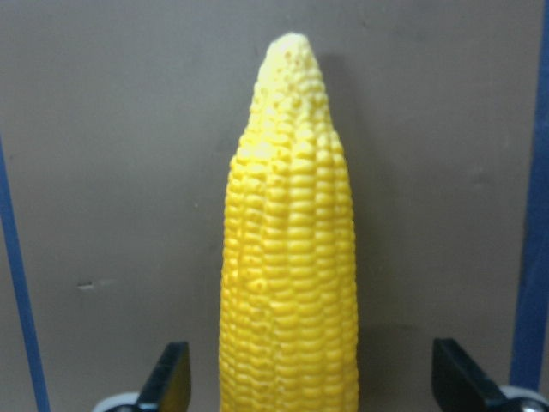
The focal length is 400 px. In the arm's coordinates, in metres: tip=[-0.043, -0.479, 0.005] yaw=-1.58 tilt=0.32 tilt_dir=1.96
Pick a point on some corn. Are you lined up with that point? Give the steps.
Corn: pixel (288, 330)
Where the gripper would land: (311, 340)
Error right in the picture ≈ 0.003 m
Error up in the picture ≈ 0.030 m
Picture right, in the arm's axes = (cos(yaw), sin(yaw)) = (cos(-1.58), sin(-1.58)) = (-0.009, -1.000)
Picture up, in the arm's axes = (-sin(yaw), cos(yaw)) = (1.000, -0.009)
Move = error right * picture right + error up * picture up = 0.003 * (-0.009, -1.000) + 0.030 * (1.000, -0.009) = (0.030, -0.003) m
Goal = tip + move = (-0.043, -0.479) + (0.030, -0.003) = (-0.013, -0.482) m
Length of the move = sqrt(0.030^2 + (-0.003)^2) = 0.030 m
Lined up (within 0.02 m)? 0.030 >= 0.02, so no
